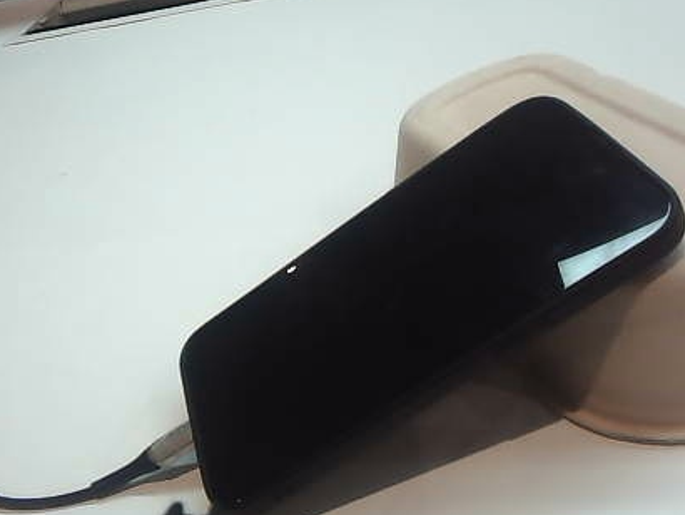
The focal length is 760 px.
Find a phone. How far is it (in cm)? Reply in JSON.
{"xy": [535, 216], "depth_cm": 23.0}
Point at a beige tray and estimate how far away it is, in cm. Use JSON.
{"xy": [680, 358], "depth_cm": 21.7}
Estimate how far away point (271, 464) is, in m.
0.23
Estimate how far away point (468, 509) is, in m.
0.23
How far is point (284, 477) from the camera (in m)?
0.23
